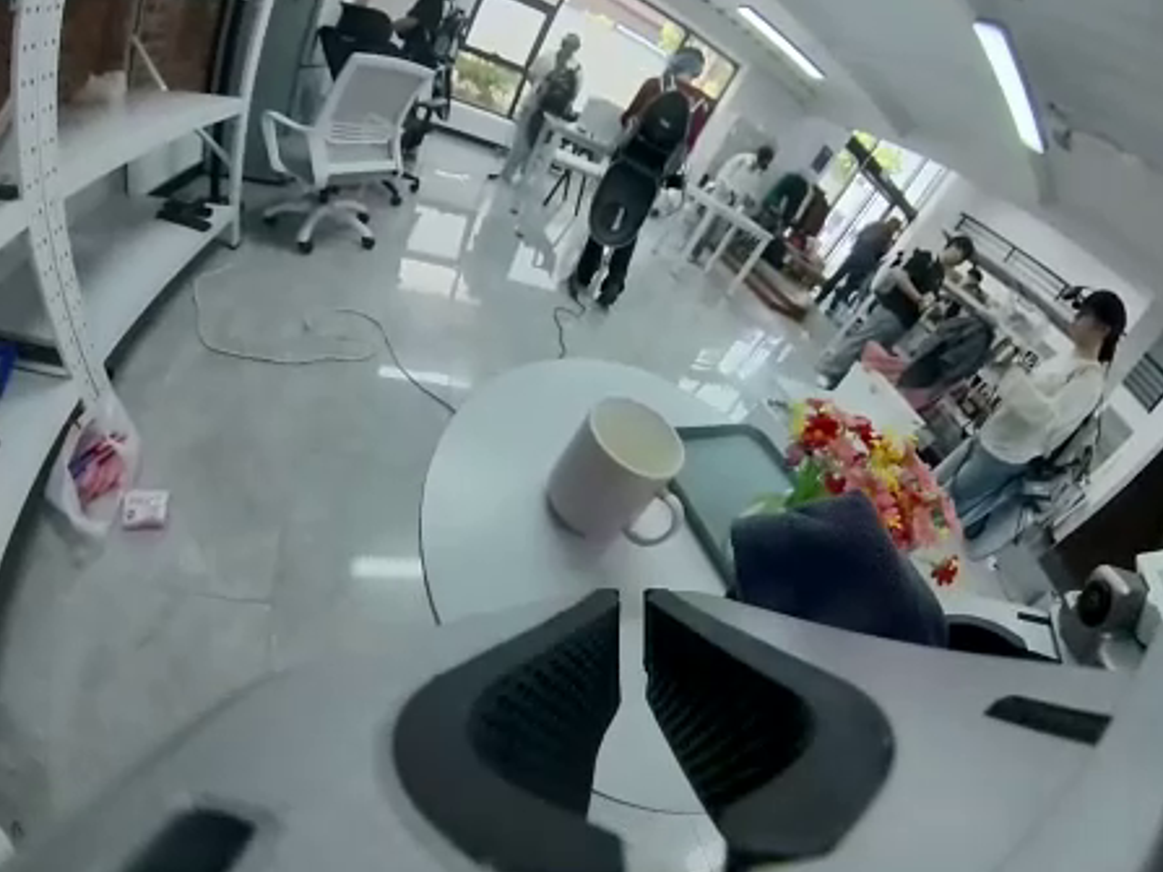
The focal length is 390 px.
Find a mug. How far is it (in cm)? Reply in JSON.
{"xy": [620, 469], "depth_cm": 26.9}
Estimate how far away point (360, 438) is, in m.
0.955
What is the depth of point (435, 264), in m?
1.733
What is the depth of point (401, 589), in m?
0.751
